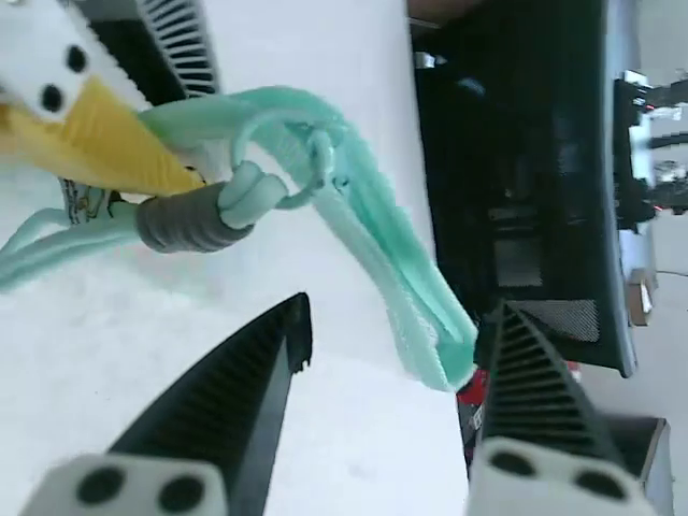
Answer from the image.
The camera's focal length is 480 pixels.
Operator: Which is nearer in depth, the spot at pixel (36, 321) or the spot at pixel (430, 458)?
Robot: spot at pixel (36, 321)
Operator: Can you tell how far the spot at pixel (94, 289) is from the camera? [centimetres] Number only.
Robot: 27.6
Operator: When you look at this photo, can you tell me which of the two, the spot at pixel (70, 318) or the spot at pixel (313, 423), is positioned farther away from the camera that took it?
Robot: spot at pixel (313, 423)
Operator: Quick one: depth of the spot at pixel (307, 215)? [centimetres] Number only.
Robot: 41.1
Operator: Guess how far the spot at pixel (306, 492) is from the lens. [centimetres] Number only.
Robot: 39.1
